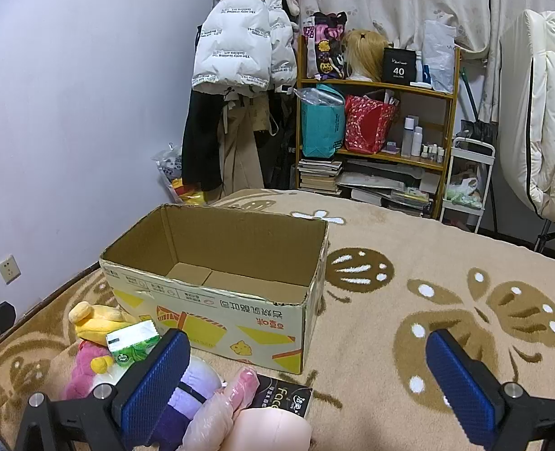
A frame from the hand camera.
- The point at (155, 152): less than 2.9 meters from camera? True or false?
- True.
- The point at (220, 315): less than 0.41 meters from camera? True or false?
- True.
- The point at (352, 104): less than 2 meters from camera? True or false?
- True.
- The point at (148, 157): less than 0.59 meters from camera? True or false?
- False.
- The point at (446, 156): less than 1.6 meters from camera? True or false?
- True.
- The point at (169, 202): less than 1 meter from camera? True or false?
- False.
